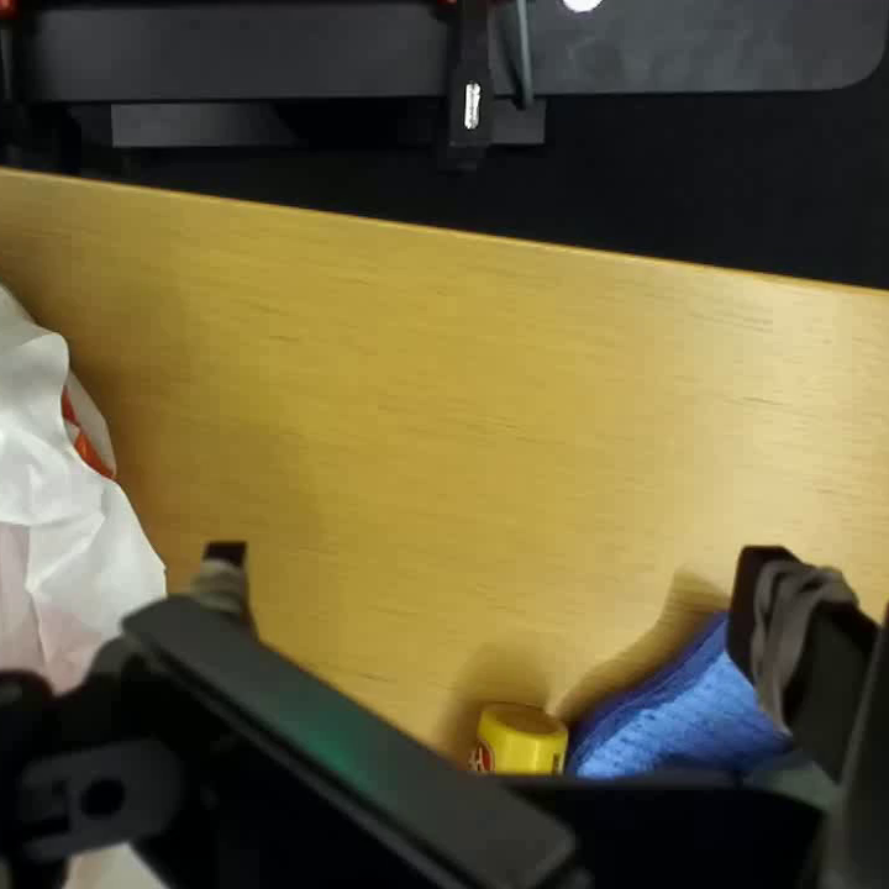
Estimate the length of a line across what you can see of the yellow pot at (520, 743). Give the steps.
Physical size ≈ 3.8 cm
Edges: (476, 734), (567, 745)
Size in the image = sqrt((567 - 476)^2 + (745 - 734)^2) = 92 px
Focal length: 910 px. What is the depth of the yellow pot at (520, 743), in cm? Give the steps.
Depth = focal length * physical size / size in the image = 910 * 3.8 / 92 = 37.6 cm
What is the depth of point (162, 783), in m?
0.11
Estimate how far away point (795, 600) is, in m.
0.14
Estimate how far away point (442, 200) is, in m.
1.14
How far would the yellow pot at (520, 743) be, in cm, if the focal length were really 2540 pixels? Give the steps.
Depth = focal length * physical size / size in the image = 2540 * 3.8 / 92 = 104.9 cm
